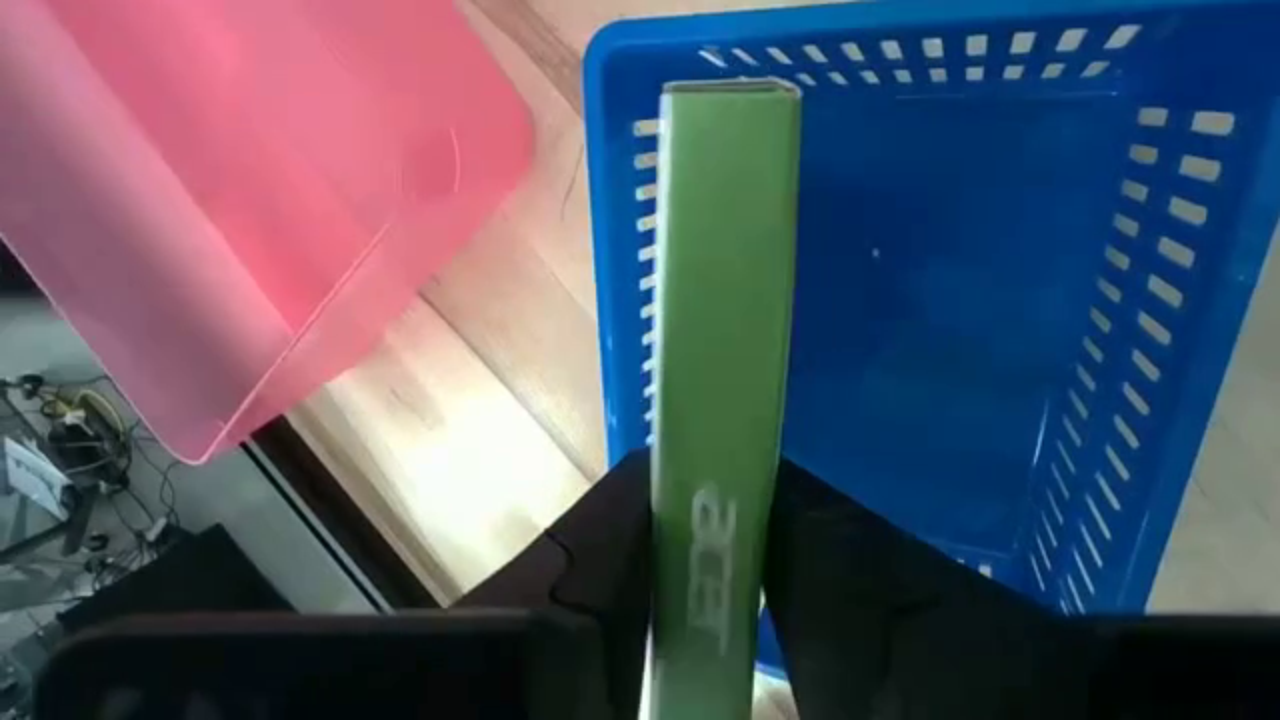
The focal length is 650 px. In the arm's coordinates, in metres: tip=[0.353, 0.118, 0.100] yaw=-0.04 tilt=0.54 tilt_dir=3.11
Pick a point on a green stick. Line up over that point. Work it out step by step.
Green stick: pixel (725, 343)
Where the gripper would land: (847, 338)
Error right in the image ≈ 0.012 m (measured in the arm's xy plane; from this camera angle, the point appears left of the landing spot)
Error up in the image ≈ 0.031 m
Image right, in the arm's axes = (cos(yaw), sin(yaw)) = (cos(-0.04), sin(-0.04)) = (0.999, -0.040)
Image up, in the arm's axes = (-sin(yaw), cos(yaw)) = (0.040, 0.999)
Move = error right · image right + error up · image up = 0.012 · (0.999, -0.040) + 0.031 · (0.040, 0.999) = (0.013, 0.030) m
Target = tip + move = (0.353, 0.118) + (0.013, 0.030) = (0.366, 0.148) m
Distance to move = √(0.013² + 0.030²) = 0.033 m
Already lined up (within 0.02 m)? 0.033 ≥ 0.02, so no
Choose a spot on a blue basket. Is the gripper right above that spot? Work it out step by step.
Blue basket: pixel (941, 381)
Where the gripper would land: (847, 338)
Error right in the image ≈ 0.025 m
Error up in the image ≈ -0.009 m
Image right, in the arm's axes = (cos(yaw), sin(yaw)) = (cos(-0.04), sin(-0.04)) = (0.999, -0.040)
Image up, in the arm's axes = (-sin(yaw), cos(yaw)) = (0.040, 0.999)
Move = error right · image right + error up · image up = 0.025 · (0.999, -0.040) + (-0.009) · (0.040, 0.999) = (0.025, -0.010) m
Target = tip + move = (0.353, 0.118) + (0.025, -0.010) = (0.378, 0.108) m
Distance to move = √(0.025² + (-0.010)²) = 0.027 m
Lined up (within 0.02 m)? 0.027 ≥ 0.02, so no
